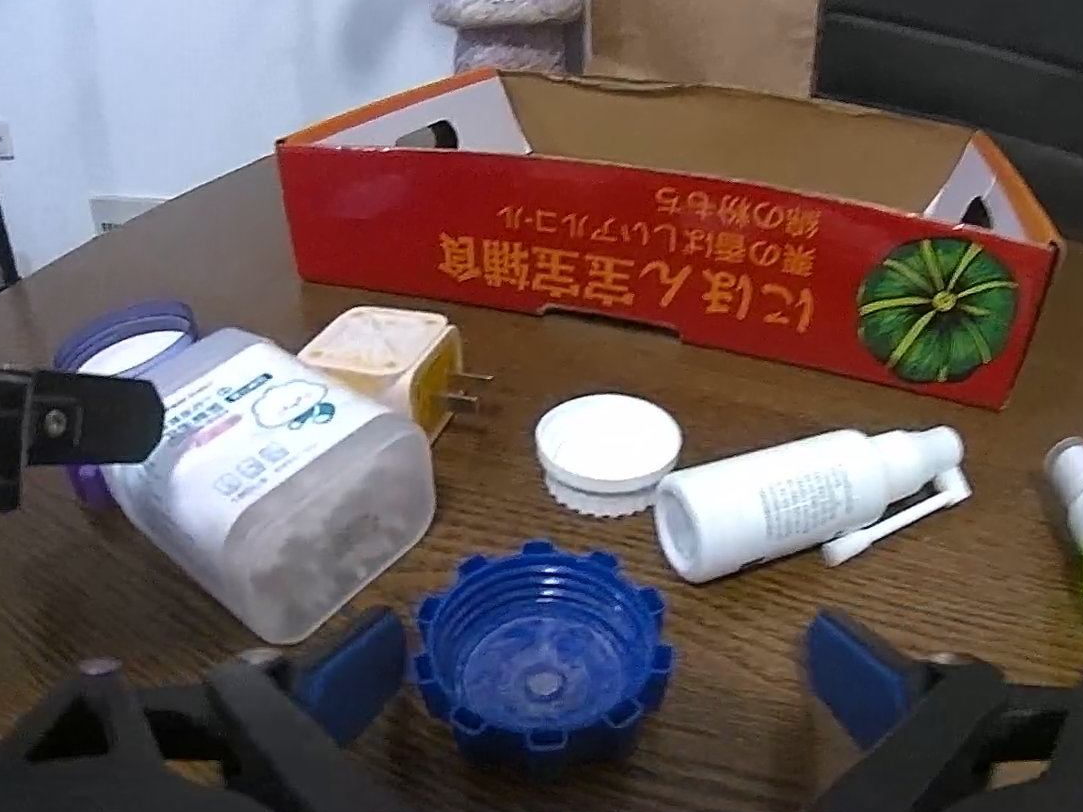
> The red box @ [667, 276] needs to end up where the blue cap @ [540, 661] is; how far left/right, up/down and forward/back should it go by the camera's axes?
1.4 in left, 4.1 in down and 5.4 in back
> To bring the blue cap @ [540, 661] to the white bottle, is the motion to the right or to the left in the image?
right
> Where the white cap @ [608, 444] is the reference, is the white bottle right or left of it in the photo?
right
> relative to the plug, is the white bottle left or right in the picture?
right
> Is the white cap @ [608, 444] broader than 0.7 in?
yes
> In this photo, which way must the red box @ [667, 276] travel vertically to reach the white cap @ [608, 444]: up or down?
down
